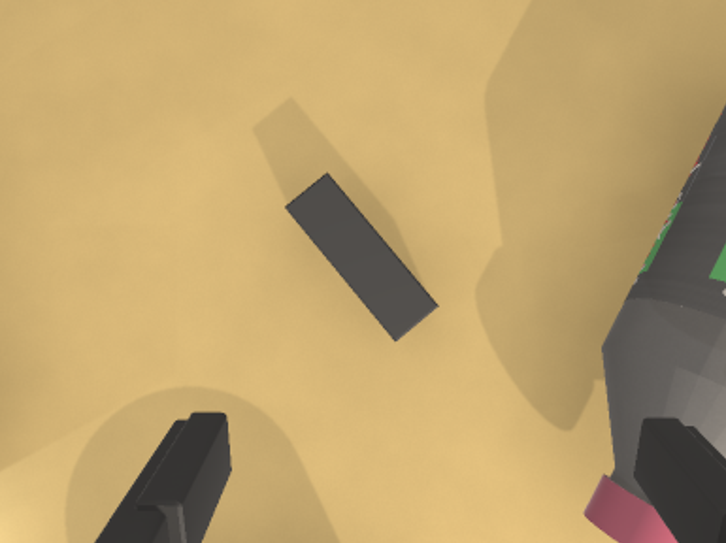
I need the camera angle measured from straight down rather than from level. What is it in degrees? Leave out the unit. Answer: 5
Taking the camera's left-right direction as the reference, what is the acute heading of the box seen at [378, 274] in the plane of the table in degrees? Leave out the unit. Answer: 51
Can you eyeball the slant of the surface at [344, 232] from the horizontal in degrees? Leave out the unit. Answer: 0
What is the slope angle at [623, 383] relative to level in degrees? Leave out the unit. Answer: 81
